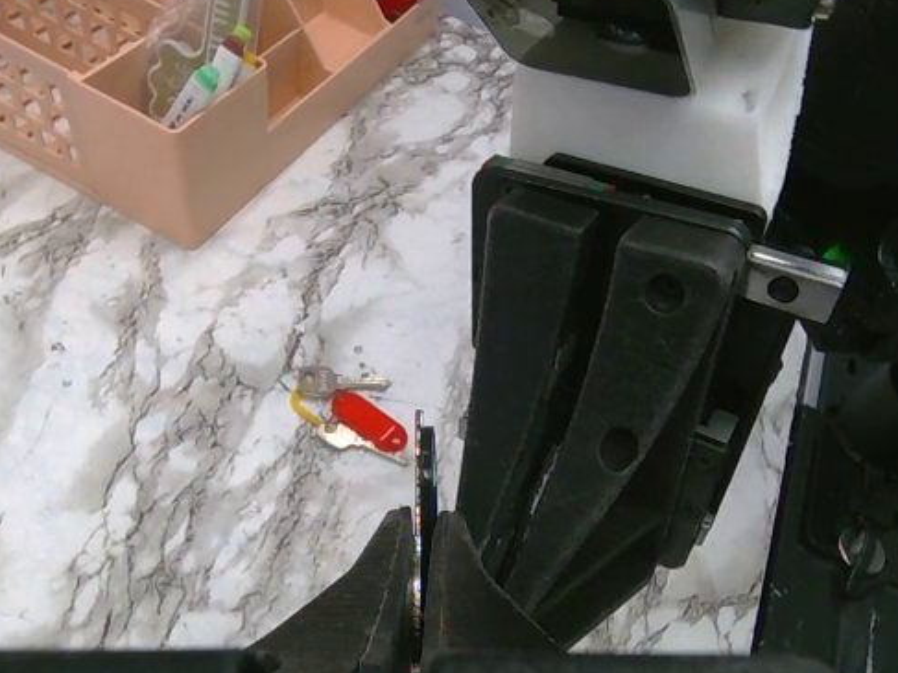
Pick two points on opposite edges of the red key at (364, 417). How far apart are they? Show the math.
Real span: about 5.0 cm
Endpoints: (334, 396), (404, 446)
Span in pixels = sqrt((404 - 334)^2 + (446 - 396)^2) = 86 px
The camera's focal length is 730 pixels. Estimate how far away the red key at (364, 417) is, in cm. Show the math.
Depth = focal length * real span / span in pixels = 730 * 5.0 / 86 = 42.4 cm
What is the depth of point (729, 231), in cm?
13.7
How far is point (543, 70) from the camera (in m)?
0.146
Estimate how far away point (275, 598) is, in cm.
35.4
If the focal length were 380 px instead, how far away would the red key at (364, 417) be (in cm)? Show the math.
Depth = focal length * real span / span in pixels = 380 * 5.0 / 86 = 22.1 cm
